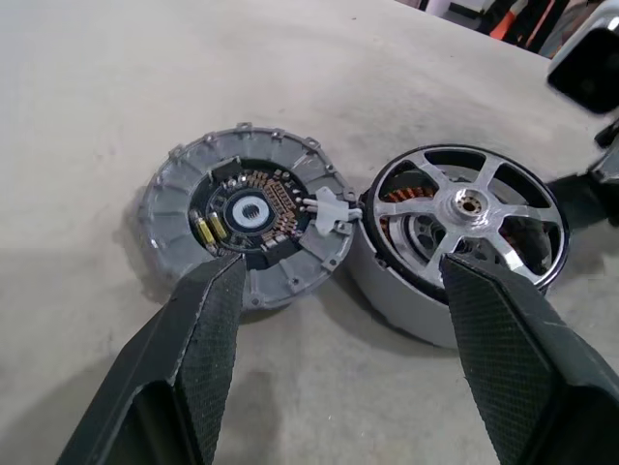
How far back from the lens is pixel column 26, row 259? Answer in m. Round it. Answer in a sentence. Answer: It's 0.14 m away.
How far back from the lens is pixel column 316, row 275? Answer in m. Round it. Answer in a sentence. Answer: It's 0.14 m away.
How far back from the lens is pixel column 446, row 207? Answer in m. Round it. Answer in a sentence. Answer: It's 0.15 m away.
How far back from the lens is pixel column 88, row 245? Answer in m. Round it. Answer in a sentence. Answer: It's 0.15 m away.
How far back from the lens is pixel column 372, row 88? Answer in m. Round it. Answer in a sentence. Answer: It's 0.30 m away.
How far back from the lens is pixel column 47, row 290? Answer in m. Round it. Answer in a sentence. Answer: It's 0.14 m away.
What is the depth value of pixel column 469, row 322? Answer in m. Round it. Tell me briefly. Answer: Roughly 0.09 m from the viewpoint.
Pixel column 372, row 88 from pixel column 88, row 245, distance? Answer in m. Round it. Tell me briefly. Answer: Estimated: 0.24 m.
